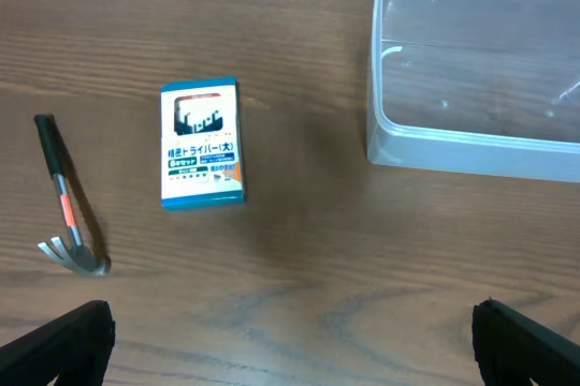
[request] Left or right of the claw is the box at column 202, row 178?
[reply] Left.
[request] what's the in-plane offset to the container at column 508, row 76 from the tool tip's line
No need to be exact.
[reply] 24 cm to the right / 2 cm up.
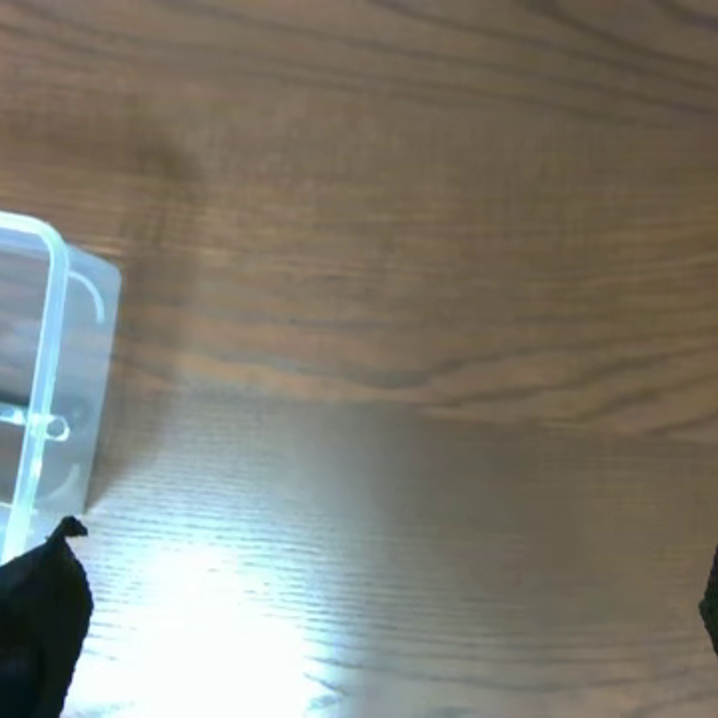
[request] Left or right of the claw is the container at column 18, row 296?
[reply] Left.
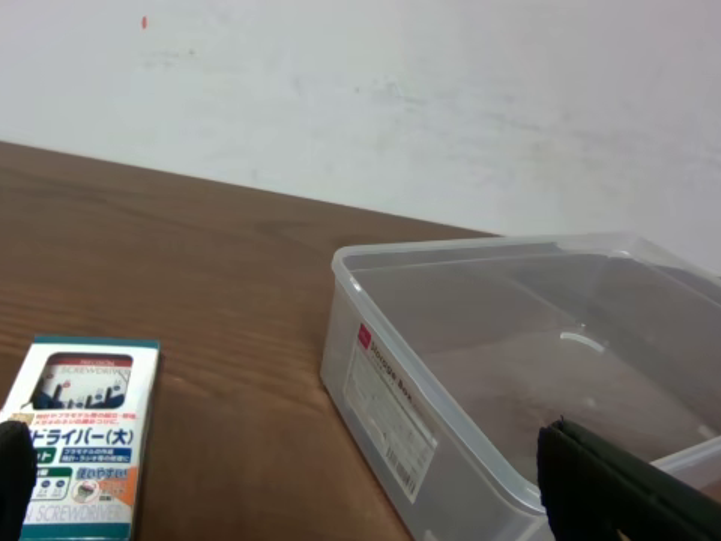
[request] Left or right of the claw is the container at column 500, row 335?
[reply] Right.
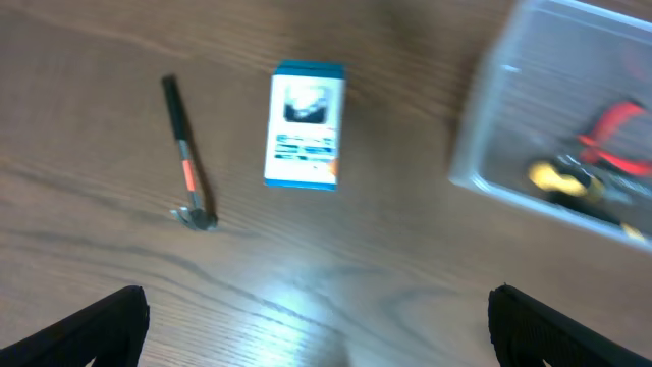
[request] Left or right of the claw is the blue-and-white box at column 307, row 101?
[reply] Left.
